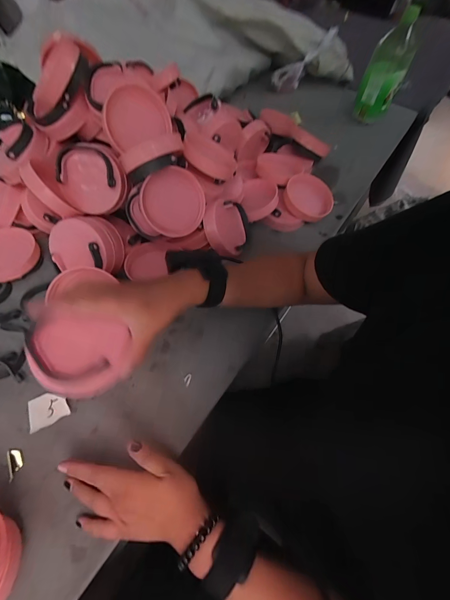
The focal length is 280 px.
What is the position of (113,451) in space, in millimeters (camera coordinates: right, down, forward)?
(-132, 179, 329)

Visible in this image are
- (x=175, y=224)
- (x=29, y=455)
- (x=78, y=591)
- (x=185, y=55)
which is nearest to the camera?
(x=78, y=591)

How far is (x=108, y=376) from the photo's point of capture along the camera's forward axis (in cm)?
27.9

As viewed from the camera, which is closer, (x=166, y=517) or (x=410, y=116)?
(x=166, y=517)

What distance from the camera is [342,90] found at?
2.585 feet

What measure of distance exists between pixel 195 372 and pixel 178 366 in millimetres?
26

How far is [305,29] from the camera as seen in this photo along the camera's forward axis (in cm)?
68.1

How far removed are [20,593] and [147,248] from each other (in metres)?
0.422

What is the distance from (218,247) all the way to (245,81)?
68.0 cm

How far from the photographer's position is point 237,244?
472mm

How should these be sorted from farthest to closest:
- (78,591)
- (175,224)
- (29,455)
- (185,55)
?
(185,55) → (175,224) → (29,455) → (78,591)

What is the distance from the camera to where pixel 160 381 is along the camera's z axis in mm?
379

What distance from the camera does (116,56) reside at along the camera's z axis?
0.646 metres

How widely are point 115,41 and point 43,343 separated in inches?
28.80

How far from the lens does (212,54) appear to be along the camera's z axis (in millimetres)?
725

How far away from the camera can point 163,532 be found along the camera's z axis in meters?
0.279

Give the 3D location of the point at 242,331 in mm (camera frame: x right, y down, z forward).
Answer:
(26, 47, 421)

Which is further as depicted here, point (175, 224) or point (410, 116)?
point (410, 116)

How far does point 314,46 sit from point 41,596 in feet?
3.738

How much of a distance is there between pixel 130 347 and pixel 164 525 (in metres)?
0.179

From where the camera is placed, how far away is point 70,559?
28.2 centimetres

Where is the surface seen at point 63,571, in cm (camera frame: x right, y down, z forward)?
(-16.1, 27.0, 27.6)

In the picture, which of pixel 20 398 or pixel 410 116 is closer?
pixel 20 398
